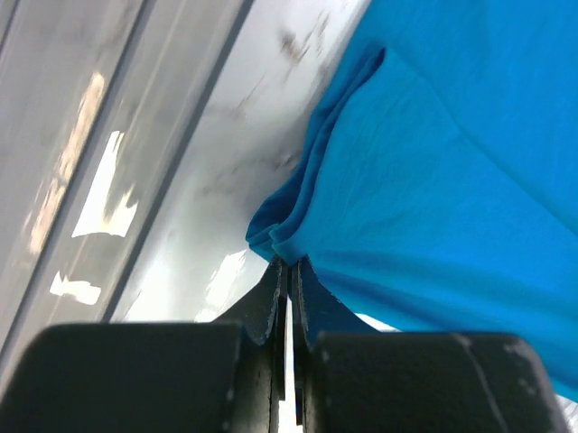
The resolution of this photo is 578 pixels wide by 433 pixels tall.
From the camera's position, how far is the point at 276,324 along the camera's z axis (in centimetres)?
8.0

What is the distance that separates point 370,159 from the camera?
0.557ft

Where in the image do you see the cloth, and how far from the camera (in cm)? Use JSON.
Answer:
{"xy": [433, 180], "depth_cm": 18.3}

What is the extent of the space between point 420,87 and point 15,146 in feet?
0.557

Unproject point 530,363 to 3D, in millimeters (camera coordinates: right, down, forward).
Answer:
(21, 13, 32)

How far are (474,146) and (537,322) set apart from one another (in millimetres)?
143

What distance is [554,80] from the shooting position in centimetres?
18.9

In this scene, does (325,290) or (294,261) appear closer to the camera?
(325,290)

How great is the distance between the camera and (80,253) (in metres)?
0.144

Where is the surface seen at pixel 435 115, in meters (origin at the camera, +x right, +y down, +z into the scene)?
(0.070, -0.051, 0.175)

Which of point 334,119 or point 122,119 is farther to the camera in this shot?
point 334,119

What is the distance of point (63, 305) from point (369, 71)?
6.59 inches

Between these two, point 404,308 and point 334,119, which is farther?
point 404,308

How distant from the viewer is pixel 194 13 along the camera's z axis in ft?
0.430

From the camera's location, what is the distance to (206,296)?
0.168 meters

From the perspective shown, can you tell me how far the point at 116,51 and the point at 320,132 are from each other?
85 mm

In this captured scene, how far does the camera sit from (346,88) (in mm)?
158

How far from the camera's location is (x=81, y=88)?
12.7 centimetres
